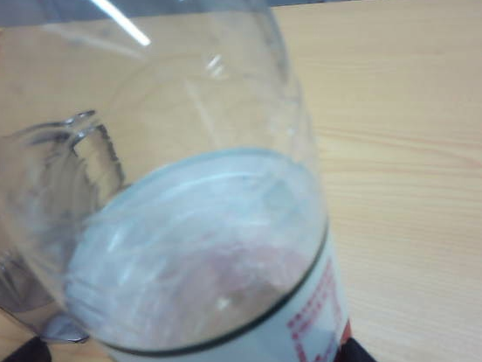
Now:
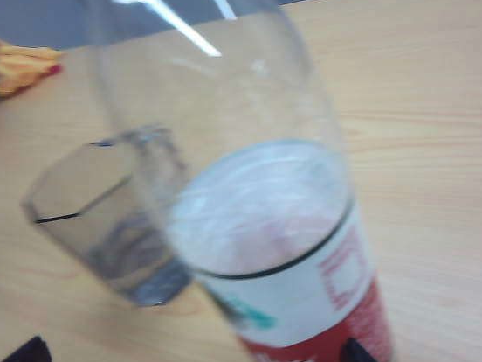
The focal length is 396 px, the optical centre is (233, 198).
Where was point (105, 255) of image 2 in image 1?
[5, 283]
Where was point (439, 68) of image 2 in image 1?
[406, 91]
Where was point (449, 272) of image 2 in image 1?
[423, 321]
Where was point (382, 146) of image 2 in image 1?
[347, 168]
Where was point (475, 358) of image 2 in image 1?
out of view
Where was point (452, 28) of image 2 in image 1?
[419, 51]
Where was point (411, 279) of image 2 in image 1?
[381, 327]
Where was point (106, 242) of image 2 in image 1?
[6, 267]
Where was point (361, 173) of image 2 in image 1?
[324, 196]
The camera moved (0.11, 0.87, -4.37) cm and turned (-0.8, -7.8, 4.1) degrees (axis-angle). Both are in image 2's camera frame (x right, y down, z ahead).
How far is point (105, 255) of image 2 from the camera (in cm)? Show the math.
Same point in image 1: (5, 283)
Lens distortion: small
Without the rotation = (5, 283) rotated by (0.8, 7.8, -4.1) degrees = (78, 285)
Shift in y = 285 − 255 = 30 px
Pixels from centre = 285 − 198 = 87 px
Depth = (focal length × move down − pixels from centre × move ahead) ÷ shift = (396 × 0.87 − 87 × (-4.37)) ÷ 30 = (344.52 − (-380.19)) ÷ 30 = 724.71 ÷ 30 = 24.2 cm
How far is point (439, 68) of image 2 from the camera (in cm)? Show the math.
Same point in image 1: (406, 91)
Lens distortion: small
Without the rotation = (406, 91) rotated by (0.8, 7.8, -4.1) degrees = (466, 62)
Shift in x = 466 − 439 = 27 px
Pixels from centre = 466 − 233 = 233 px
Depth = (focal length × move right − pixels from centre × move ahead) ÷ shift = (396 × 0.11 − 233 × (-4.37)) ÷ 27 = (43.56 − (-1018.21)) ÷ 27 = 1061.77 ÷ 27 = 39.3 cm
